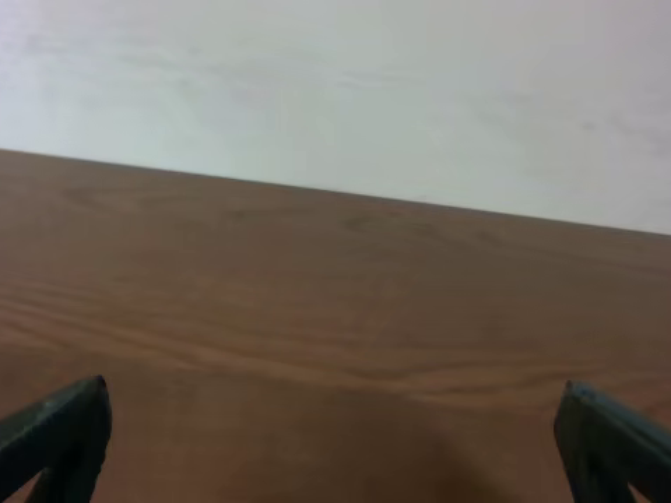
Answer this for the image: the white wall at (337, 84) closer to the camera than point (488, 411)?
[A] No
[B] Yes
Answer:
[A]
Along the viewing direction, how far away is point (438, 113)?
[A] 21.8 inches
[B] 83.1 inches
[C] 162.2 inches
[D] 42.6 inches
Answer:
[A]
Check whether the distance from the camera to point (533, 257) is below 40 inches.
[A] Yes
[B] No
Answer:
[A]
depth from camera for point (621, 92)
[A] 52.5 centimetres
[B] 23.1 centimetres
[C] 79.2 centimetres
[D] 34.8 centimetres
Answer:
[A]
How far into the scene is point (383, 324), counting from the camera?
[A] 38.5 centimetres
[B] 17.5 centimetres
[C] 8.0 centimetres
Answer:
[A]
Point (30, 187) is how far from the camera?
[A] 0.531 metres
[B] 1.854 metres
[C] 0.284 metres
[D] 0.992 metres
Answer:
[A]
